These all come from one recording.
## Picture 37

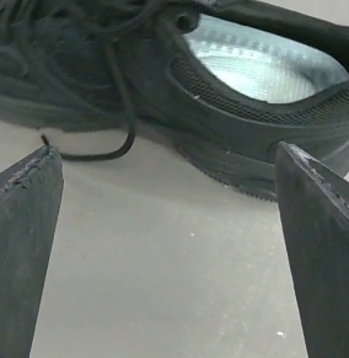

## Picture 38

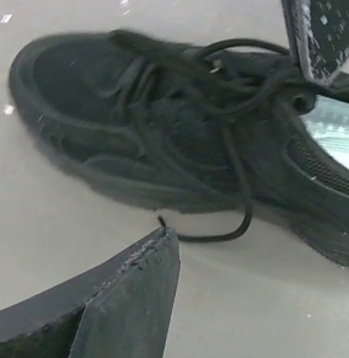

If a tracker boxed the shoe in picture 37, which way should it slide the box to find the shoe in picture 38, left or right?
right

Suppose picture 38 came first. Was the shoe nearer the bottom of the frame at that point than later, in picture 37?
yes

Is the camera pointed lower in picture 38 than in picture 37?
no

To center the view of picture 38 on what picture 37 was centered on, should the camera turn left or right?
right

